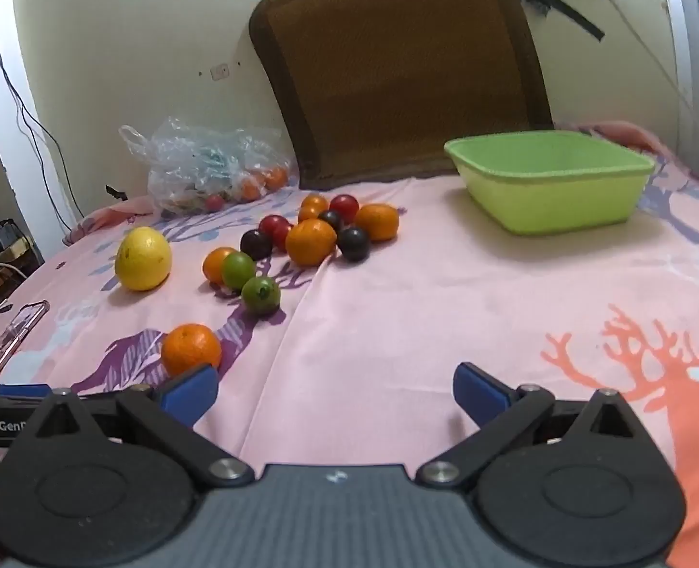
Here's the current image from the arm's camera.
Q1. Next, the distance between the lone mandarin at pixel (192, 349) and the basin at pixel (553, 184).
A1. 0.257 m

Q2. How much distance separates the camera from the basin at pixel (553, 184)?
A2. 0.216 m

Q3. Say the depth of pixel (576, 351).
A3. 0.158 m

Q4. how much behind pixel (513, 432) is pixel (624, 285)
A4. 0.115 m

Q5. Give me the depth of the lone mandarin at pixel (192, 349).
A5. 0.190 m

